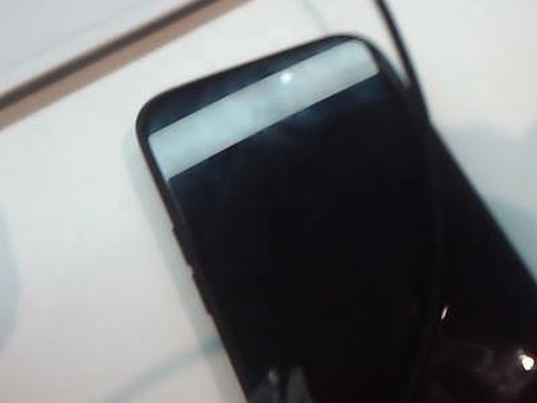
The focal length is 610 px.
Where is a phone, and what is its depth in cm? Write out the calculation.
Position in the image: (287, 159)
Endpoints: (245, 391), (497, 227)
Apparent size = √((497 - 245)² + (391 - 227)²) = 301 px
True size ≈ 8.1 cm
Distance from the camera = focal length · true size / apparent size = 610 · 8.1 / 301 = 16.4 cm
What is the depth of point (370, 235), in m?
0.17
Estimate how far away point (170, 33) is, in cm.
20.5
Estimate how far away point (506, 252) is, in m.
0.17
